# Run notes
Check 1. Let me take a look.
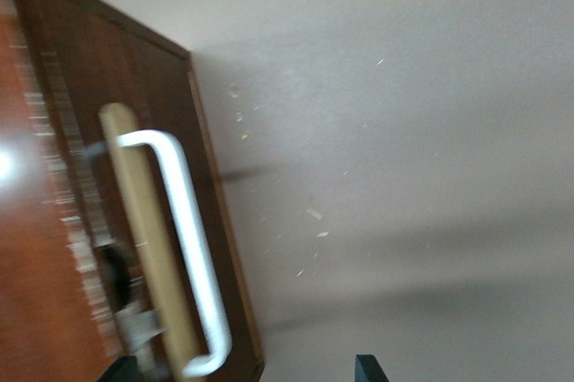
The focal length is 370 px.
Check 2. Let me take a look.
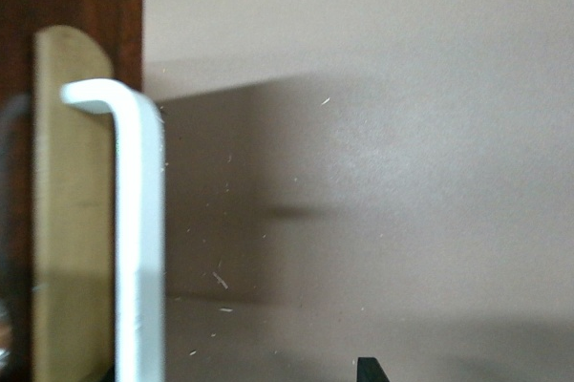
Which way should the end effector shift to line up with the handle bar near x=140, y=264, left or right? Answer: Left
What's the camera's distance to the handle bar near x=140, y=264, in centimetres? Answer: About 11.3 cm
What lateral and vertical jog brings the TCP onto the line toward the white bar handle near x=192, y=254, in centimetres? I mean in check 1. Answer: Left by 3.9 cm, up by 4.1 cm
